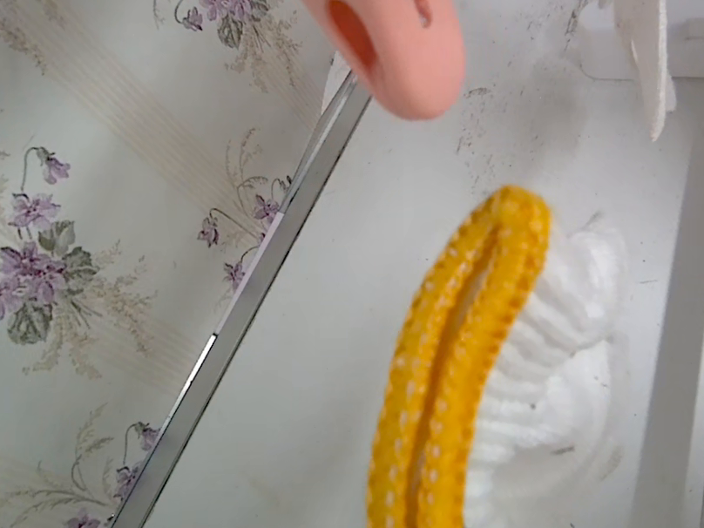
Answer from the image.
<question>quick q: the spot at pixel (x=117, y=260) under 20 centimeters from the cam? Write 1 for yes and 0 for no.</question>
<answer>0</answer>
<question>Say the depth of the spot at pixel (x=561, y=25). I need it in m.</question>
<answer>0.444 meters</answer>
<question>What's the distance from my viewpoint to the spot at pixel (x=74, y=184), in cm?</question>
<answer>38.1 centimeters</answer>
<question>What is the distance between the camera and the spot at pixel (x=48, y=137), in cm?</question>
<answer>36.4 centimeters</answer>
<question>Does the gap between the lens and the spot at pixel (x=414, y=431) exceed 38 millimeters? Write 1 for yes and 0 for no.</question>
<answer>1</answer>
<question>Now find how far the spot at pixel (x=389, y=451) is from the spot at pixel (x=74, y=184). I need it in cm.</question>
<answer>35.4 centimeters</answer>
